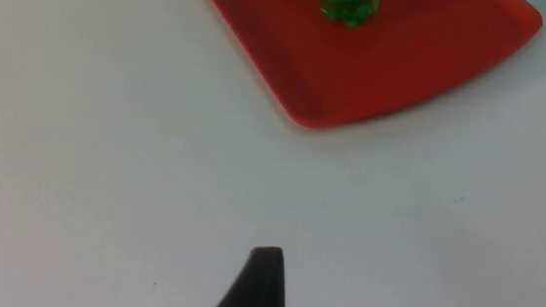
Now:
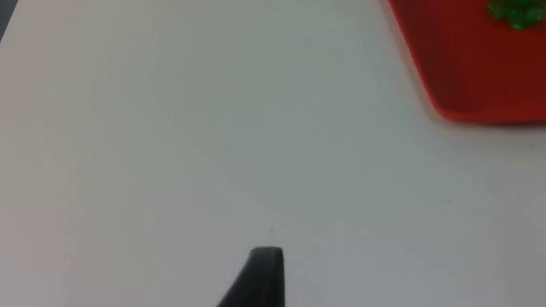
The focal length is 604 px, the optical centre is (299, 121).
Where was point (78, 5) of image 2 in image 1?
out of view
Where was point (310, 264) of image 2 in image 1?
out of view
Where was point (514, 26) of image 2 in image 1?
[350, 24]
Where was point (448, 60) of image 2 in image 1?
[296, 69]
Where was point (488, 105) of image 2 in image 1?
[341, 104]
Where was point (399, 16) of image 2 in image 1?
[240, 35]
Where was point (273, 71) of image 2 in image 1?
[123, 117]
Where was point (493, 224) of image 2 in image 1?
[369, 218]
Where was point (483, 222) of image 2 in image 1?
[359, 218]
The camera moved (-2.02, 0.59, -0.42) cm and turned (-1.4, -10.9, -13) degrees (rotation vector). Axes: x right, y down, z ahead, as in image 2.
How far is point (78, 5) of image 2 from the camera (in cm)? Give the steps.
Match in image 1: out of view, so can't triangulate
Depth by eye ≈ 62.2 cm
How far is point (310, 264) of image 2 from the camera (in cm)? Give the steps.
Match in image 1: out of view, so can't triangulate
Depth by eye ≈ 42.3 cm
